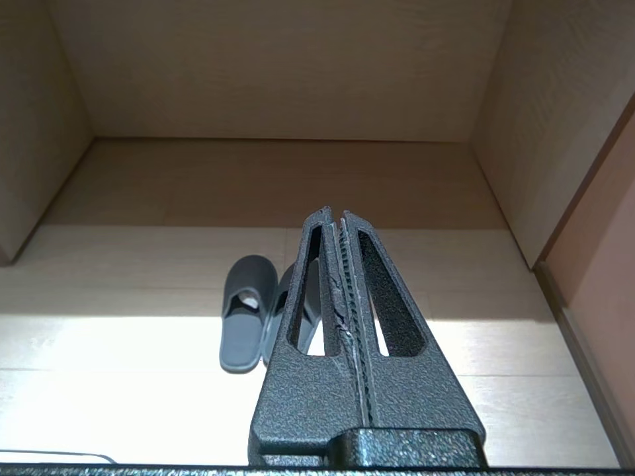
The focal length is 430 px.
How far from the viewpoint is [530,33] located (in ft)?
3.166

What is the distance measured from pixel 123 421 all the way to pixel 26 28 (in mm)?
910

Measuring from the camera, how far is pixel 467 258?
3.256 ft

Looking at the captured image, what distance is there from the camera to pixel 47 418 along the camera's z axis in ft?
2.327

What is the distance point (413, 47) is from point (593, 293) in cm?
74.0

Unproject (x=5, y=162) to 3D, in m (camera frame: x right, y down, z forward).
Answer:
(-0.680, -0.165, 0.904)

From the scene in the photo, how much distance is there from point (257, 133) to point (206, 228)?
15.71 inches

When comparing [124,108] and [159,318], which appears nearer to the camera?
[159,318]

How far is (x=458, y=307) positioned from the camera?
89.8 cm

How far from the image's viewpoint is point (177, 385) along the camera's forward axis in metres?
0.762

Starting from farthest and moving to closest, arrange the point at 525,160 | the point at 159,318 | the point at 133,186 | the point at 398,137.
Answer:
the point at 398,137
the point at 133,186
the point at 525,160
the point at 159,318

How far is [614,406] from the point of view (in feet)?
2.373

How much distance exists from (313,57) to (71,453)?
1.028 metres

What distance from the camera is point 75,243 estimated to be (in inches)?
39.17

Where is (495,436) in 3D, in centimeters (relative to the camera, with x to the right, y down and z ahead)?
(29.6, 33.0, 71.3)

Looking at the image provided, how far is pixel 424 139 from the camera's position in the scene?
1.315 meters

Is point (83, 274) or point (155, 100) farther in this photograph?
point (155, 100)

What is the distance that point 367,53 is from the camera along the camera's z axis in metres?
1.139

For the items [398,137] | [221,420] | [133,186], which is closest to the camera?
[221,420]

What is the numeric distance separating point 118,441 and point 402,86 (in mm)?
1078

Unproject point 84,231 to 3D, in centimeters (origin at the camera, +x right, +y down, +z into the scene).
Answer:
(-56.9, -1.6, 102.4)

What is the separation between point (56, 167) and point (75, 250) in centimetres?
27.2

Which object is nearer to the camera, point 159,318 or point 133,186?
point 159,318
